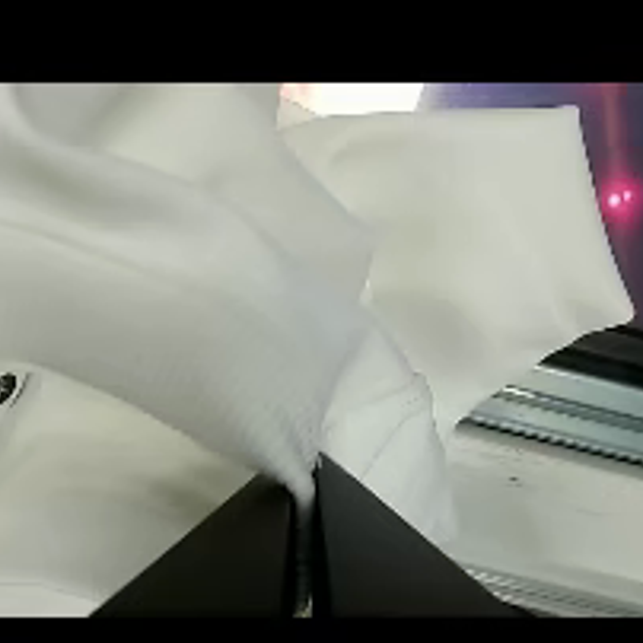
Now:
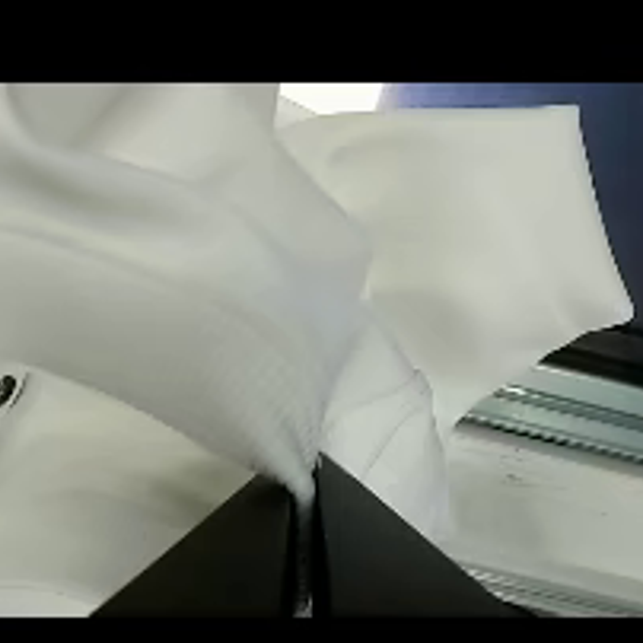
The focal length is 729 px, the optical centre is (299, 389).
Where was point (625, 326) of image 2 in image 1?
[626, 326]
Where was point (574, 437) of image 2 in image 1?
[571, 437]
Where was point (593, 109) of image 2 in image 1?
[593, 109]
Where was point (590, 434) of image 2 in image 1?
[586, 434]
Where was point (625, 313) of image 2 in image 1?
[625, 314]
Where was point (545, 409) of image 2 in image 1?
[542, 409]
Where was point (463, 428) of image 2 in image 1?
[463, 429]
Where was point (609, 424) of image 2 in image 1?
[609, 425]
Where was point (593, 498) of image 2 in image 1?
[593, 499]
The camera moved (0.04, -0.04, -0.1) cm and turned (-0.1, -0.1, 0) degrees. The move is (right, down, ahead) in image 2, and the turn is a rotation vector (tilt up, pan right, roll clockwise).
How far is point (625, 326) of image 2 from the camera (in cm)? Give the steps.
Same point in image 1: (626, 326)
Lens distortion: small
With the camera's turn undone = (626, 326) rotated by (0.1, 0.1, 0) degrees = (628, 325)
Parallax in x = 628 - 625 = 3 px, too small to triangulate
Depth by eye ~ 34.1 cm
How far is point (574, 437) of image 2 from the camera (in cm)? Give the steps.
Same point in image 1: (571, 437)
Lens distortion: small
With the camera's turn undone = (571, 437) rotated by (0.1, 0.1, 0) degrees = (572, 436)
Parallax in x = 572 - 574 = -2 px, too small to triangulate
Depth by eye ~ 36.7 cm
